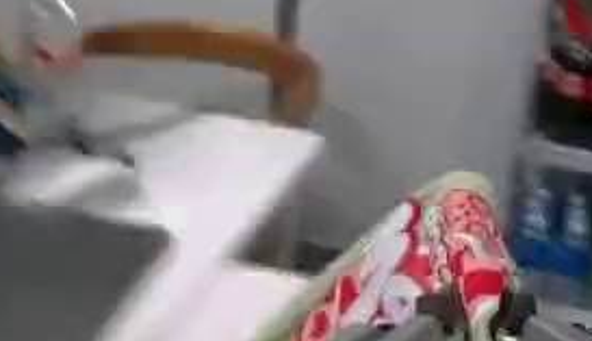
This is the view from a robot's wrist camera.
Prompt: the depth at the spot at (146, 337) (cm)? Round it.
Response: It's about 60 cm away.

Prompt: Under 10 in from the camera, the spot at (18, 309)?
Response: nope

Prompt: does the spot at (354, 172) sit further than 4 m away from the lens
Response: nope

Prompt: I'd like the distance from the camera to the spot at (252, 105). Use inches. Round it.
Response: About 81 in from the camera.

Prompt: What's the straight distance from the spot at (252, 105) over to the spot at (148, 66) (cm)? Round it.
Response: Just about 30 cm.

